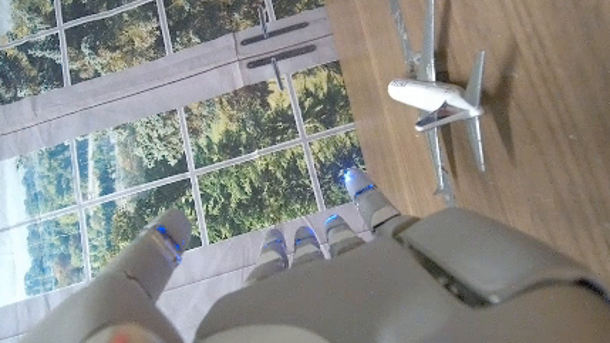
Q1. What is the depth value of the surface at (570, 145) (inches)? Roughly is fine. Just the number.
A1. 5

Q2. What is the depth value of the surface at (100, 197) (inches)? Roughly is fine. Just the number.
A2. 21

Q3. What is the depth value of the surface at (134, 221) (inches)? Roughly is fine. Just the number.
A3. 20

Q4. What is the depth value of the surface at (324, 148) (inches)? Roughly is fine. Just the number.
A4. 21

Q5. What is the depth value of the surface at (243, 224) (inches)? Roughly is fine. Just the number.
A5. 20

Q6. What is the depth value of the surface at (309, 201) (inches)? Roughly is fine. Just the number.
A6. 21

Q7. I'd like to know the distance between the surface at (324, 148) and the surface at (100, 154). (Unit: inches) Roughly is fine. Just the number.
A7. 15

